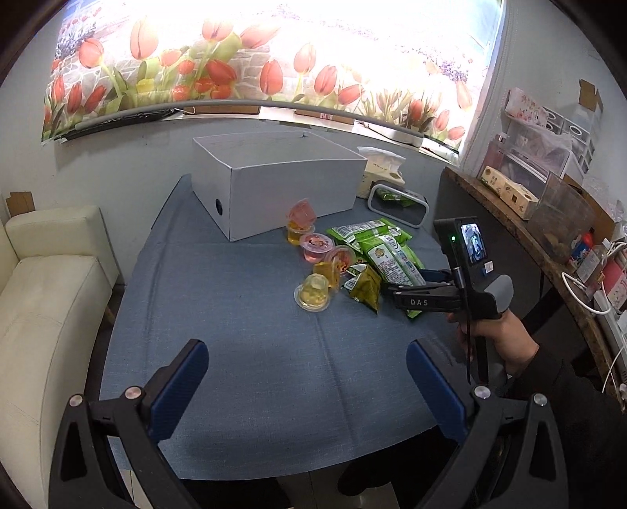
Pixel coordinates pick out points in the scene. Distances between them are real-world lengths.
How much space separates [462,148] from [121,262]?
1.429 metres

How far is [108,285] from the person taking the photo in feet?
2.251

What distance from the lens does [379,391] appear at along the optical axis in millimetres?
229

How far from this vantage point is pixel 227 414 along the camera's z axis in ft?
0.606

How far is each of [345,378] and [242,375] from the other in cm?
10.7

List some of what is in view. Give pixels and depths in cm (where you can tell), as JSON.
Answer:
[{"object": "tissue pack", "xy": [377, 165], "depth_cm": 53.2}, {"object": "grey box", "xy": [274, 184], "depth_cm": 33.5}, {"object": "cream sofa", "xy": [43, 298]}, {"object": "bright tulip mural", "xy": [274, 67], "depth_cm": 43.6}]

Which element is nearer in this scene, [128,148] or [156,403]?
[156,403]

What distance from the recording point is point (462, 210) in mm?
895

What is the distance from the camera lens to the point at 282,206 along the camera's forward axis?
0.375 m

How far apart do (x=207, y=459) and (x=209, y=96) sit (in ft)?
2.271

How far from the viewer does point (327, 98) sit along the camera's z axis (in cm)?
53.4

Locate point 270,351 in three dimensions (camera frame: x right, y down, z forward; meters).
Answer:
(-0.041, 0.086, 0.243)

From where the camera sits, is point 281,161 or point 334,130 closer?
point 281,161

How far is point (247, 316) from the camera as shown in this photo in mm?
269

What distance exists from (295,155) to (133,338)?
1.741ft

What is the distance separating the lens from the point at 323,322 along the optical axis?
0.284m

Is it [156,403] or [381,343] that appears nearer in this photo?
[156,403]

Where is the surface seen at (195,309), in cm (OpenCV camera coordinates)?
(-13.4, 4.5, 25.8)
